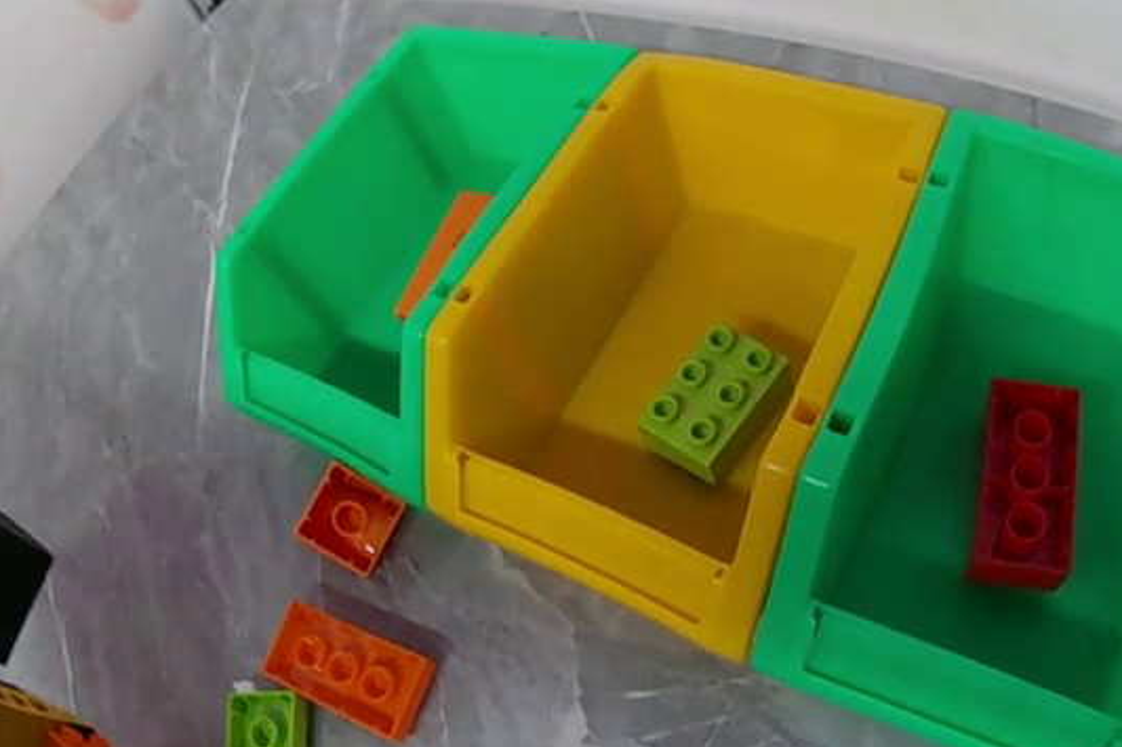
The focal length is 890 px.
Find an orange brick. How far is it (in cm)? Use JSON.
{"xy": [350, 672], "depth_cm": 29.6}
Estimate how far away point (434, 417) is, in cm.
27.6
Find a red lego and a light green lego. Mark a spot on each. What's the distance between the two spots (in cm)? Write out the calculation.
Red lego: pixel (1028, 493), depth ≈ 25.0 cm
Light green lego: pixel (723, 396), depth ≈ 29.5 cm
Offset across the image ≈ 9.6 cm
Depth offset = 29.5 - 25.0 = 4.5 cm
Straight-line distance = sqrt(offset across the image^2 + depth offset^2) = sqrt(9.6^2 + 4.5^2) = 10.6 cm
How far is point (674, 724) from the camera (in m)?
0.27
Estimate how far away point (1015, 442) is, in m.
0.26
